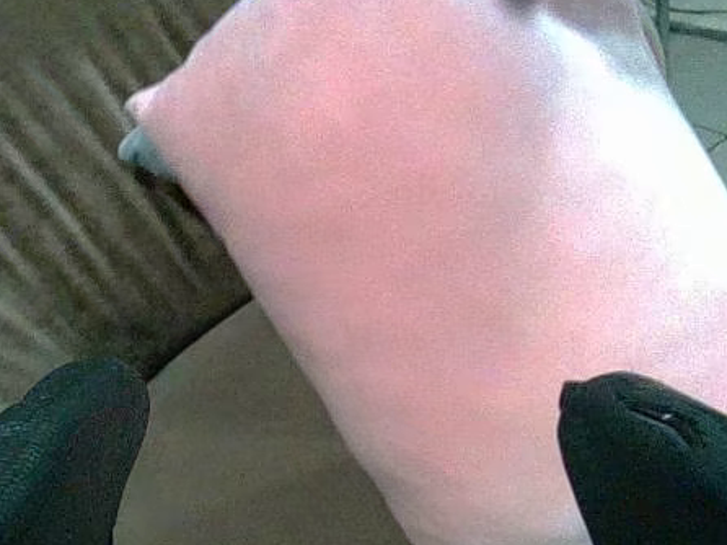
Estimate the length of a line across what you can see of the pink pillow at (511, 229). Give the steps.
Physical size ≈ 25.4 cm
Edge pixels: (290, 345), (693, 136)
Size in the image = √((693 − 290)² + (345 − 136)²) = 454 px
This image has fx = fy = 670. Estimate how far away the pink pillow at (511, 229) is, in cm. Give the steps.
Distance from the camera = focal length × physical size / size in the image = 670 × 25.4 / 454 = 37.5 cm
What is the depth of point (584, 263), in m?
0.337
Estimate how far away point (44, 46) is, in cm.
57.2
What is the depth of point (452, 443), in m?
0.364
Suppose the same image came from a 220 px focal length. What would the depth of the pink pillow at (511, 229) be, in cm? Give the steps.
Distance from the camera = focal length × physical size / size in the image = 220 × 25.4 / 454 = 12.3 cm
